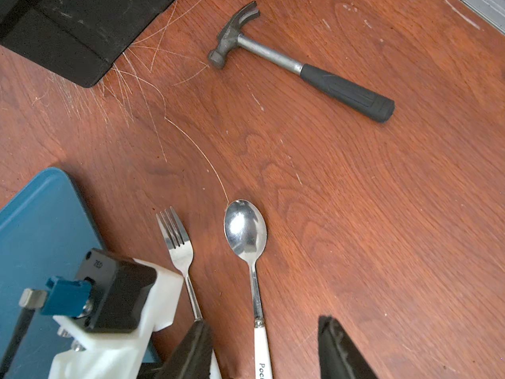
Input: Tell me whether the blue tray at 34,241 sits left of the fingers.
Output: yes
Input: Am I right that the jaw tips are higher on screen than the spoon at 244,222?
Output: No.
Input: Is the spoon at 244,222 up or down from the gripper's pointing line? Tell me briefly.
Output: Move the gripper down.
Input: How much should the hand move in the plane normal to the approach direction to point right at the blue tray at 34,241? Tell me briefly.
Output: The gripper should go 25.7 centimetres left and 9.3 centimetres down.
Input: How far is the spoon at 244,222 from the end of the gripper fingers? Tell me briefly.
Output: Roughly 12.6 centimetres.
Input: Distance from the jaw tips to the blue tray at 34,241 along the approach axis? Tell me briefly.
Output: It's 17.0 centimetres.
